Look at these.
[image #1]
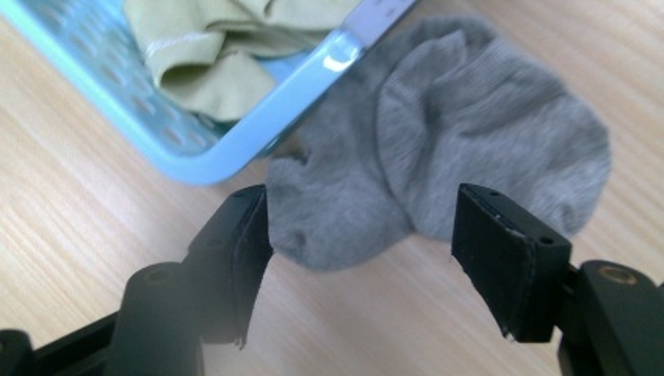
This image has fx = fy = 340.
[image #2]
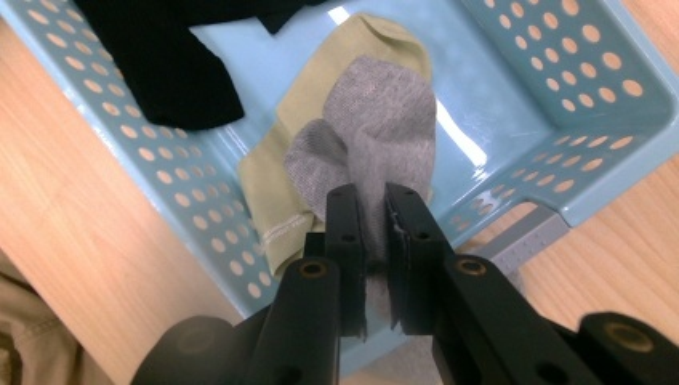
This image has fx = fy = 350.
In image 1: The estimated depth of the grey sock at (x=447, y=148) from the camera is 15.0cm.
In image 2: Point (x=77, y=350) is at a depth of 38.8cm.
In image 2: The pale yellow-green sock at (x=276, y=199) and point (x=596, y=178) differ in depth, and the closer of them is point (x=596, y=178).
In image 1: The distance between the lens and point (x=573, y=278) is 6.8cm.
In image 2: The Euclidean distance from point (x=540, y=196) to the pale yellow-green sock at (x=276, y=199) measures 14.9cm.
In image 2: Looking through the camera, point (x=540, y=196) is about 16.6cm away.
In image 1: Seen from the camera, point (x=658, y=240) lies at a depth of 17.1cm.
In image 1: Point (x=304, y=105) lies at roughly 9.8cm from the camera.
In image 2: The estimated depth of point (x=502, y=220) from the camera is 23.0cm.
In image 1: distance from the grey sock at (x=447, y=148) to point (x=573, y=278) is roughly 8.9cm
